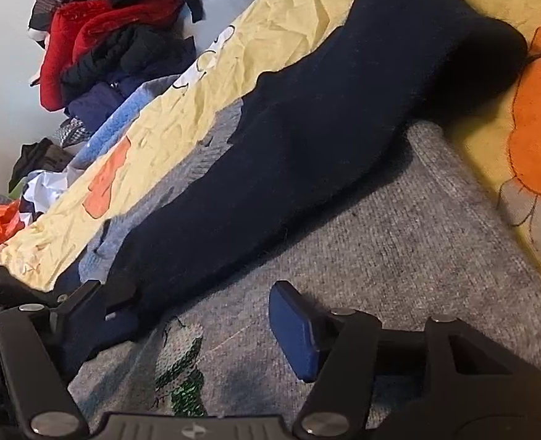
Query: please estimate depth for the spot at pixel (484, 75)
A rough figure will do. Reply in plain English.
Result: The z-distance from the camera to the spot at pixel (484, 75) is 0.15 m.
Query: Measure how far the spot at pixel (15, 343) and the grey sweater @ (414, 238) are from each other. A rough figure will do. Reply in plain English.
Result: The distance from the spot at pixel (15, 343) to the grey sweater @ (414, 238) is 0.11 m.
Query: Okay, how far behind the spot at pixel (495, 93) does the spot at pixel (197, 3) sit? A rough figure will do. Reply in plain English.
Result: Seen from the camera, the spot at pixel (197, 3) lies further off than the spot at pixel (495, 93) by about 1.52 m.
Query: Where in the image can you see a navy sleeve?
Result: (352, 115)
